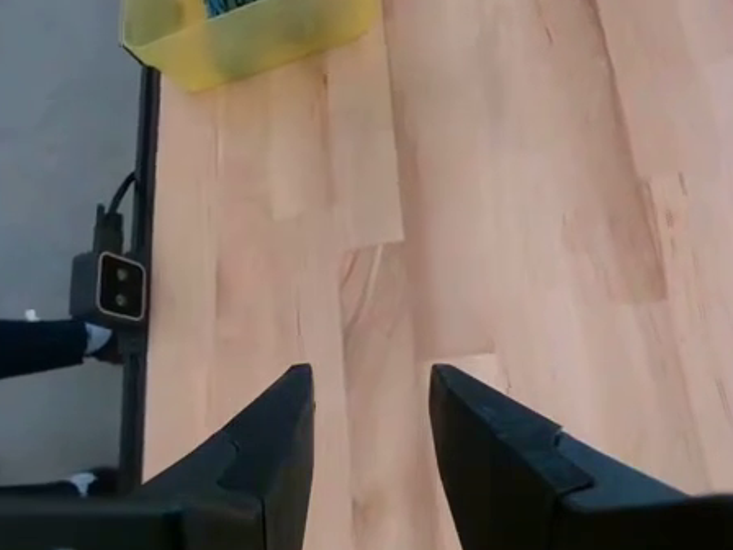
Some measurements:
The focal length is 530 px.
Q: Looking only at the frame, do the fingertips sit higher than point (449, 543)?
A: Yes.
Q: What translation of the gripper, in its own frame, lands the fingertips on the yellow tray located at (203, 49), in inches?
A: You'd move 4.0 inches to the left, 3.4 inches up and 13.1 inches forward.
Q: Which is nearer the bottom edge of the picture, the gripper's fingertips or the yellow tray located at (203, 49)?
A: The gripper's fingertips are nearer the bottom of the picture than the yellow tray located at (203, 49).
